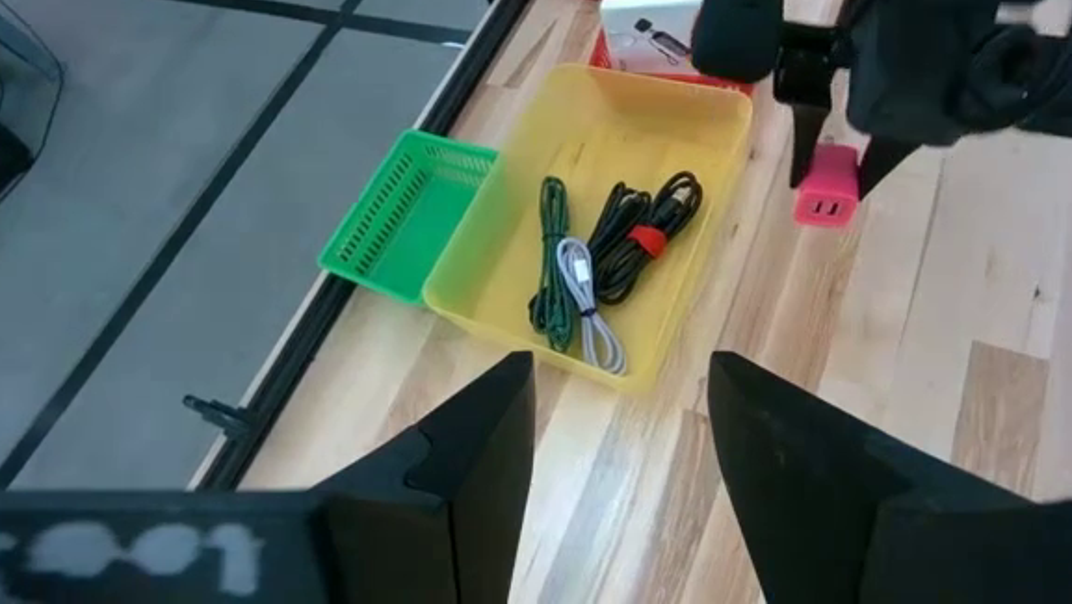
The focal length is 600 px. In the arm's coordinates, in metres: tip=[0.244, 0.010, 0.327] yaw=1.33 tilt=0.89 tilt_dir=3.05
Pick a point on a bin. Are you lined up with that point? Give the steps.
Bin: pixel (495, 235)
Spot straight below the gripper: (678, 556)
Error right in the picture ≈ -0.136 m
Error up in the picture ≈ 0.256 m
Picture right, in the arm's axes = (cos(yaw), sin(yaw)) = (cos(1.33), sin(1.33)) = (0.238, 0.971)
Picture up, in the arm's axes = (-sin(yaw), cos(yaw)) = (-0.971, 0.238)
Move = error right · picture right + error up · picture up = -0.136 · (0.238, 0.971) + 0.256 · (-0.971, 0.238) = (-0.281, -0.071) m
Target = tip + move = (0.244, 0.010) + (-0.281, -0.071) = (-0.037, -0.061) m
Length of the move = √((-0.281)² + (-0.071)²) = 0.290 m
Lined up (within 0.02 m)? 0.290 ≥ 0.02, so no
